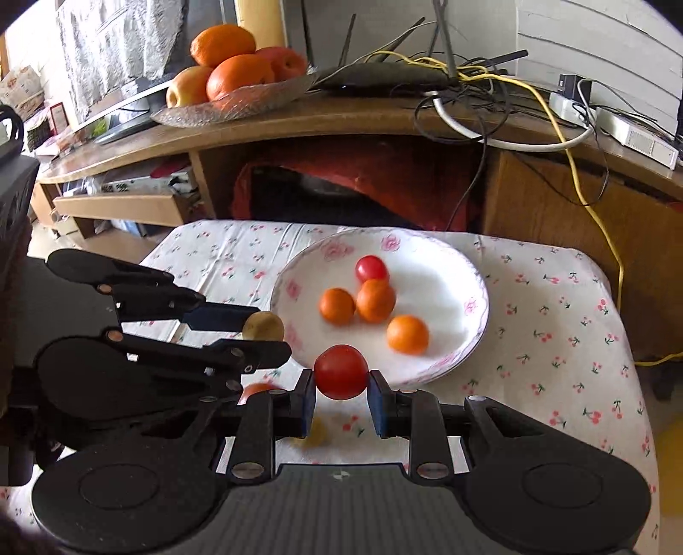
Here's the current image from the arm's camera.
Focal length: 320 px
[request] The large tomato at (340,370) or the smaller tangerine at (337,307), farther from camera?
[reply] the smaller tangerine
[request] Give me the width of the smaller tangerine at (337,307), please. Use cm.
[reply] approximately 3.1 centimeters
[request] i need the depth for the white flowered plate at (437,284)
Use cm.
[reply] approximately 29.1 centimeters
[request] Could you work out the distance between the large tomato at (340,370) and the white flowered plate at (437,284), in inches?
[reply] approximately 7.1 inches
